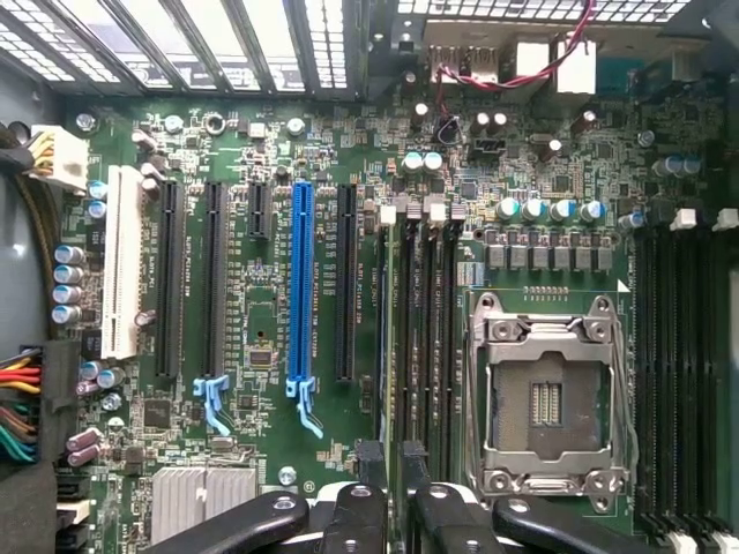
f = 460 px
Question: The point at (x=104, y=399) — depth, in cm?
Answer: 20.9 cm

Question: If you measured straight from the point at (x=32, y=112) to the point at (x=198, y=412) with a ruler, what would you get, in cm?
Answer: 15.6 cm

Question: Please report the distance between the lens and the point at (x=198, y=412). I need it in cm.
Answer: 21.2 cm

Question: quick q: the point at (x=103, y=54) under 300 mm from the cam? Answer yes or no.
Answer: yes

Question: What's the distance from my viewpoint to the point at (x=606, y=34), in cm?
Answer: 19.0 cm

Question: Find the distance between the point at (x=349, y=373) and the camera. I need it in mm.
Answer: 209 mm

